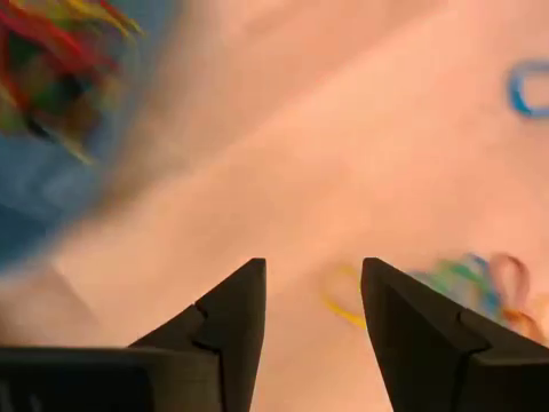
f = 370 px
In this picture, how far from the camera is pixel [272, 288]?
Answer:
241 millimetres.
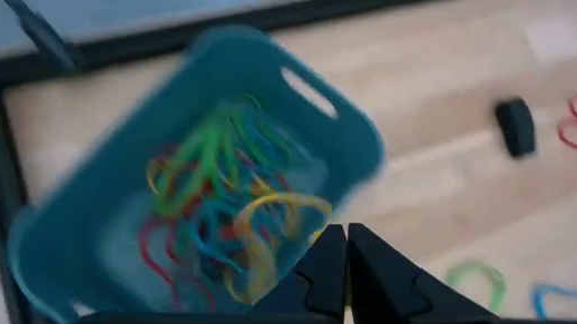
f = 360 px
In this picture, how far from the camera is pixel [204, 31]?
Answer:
309 millimetres.
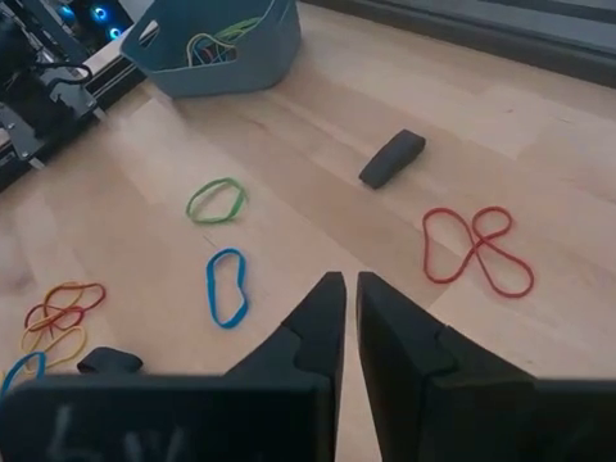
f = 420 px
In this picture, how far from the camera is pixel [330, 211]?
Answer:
359 millimetres.
